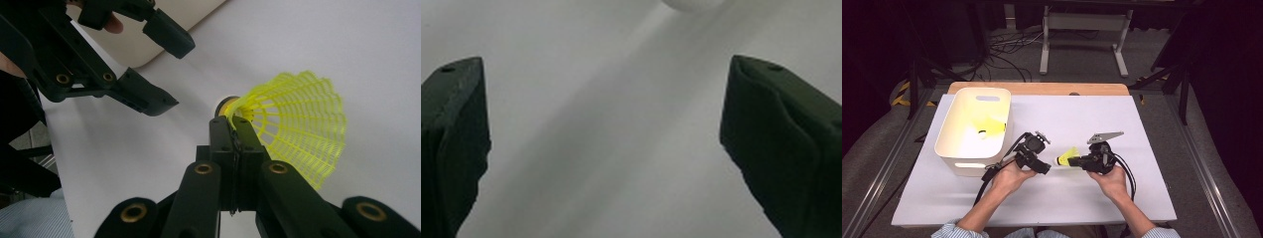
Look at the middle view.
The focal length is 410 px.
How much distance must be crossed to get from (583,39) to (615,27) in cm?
1.3

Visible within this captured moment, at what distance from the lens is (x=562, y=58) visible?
154 millimetres

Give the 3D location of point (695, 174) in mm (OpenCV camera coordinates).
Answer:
(24, 21, 162)

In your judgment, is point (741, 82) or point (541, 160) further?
point (541, 160)

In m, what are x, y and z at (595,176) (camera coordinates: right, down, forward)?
(-0.014, 0.021, 0.154)

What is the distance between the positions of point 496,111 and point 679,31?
0.077m

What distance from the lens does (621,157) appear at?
15.7cm

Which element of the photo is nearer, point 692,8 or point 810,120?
point 810,120

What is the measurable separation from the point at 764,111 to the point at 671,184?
2.92 inches

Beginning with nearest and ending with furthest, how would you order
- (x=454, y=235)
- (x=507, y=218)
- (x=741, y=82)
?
(x=454, y=235) < (x=741, y=82) < (x=507, y=218)

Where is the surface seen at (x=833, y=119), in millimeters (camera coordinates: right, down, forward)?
(36, 0, 79)

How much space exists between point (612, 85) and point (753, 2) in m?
0.066

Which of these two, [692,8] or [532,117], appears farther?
[532,117]

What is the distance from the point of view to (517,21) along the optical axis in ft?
0.497

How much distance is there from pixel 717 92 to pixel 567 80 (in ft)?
0.191

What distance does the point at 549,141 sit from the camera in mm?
152

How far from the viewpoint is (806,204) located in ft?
0.264

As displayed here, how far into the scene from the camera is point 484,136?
3.80 inches

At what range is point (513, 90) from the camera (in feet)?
0.492

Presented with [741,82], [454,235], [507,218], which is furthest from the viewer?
[507,218]

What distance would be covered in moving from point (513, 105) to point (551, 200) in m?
0.038

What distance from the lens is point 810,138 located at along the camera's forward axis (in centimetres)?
7.9

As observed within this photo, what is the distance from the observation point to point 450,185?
7.6 centimetres
